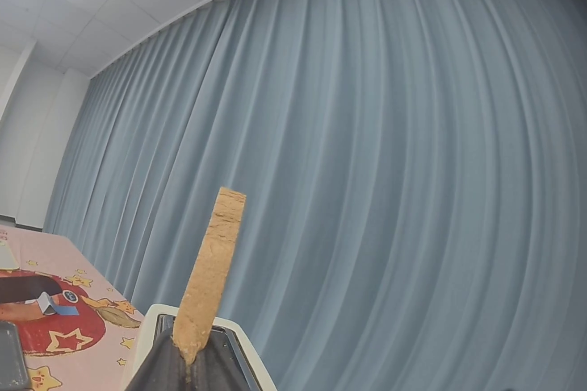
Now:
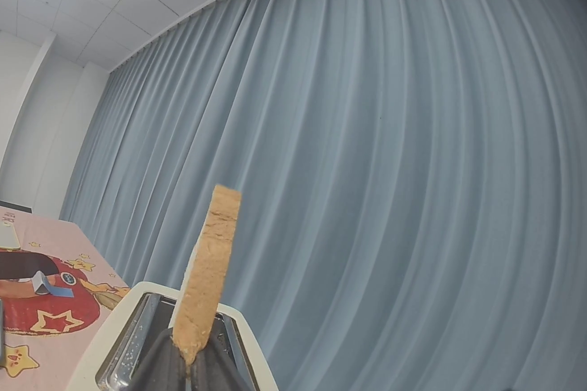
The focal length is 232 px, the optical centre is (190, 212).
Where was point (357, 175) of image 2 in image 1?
[337, 183]
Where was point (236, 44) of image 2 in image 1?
[218, 53]
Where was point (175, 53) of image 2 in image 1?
[157, 60]
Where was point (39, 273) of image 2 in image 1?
[44, 294]
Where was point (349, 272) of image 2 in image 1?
[332, 274]
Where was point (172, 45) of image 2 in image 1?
[153, 52]
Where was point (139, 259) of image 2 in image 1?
[128, 269]
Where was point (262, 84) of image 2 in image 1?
[244, 94]
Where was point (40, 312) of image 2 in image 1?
[52, 333]
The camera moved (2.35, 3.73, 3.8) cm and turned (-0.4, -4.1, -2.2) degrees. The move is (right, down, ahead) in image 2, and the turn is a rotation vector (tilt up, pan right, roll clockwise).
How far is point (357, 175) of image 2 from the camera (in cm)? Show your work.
Match in image 1: (337, 183)
Lens distortion: too large to triangulate
Depth by eye ≈ 68.6 cm
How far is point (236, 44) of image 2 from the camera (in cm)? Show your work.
Match in image 1: (218, 53)
Lens distortion: too large to triangulate
Depth by eye ≈ 125.8 cm
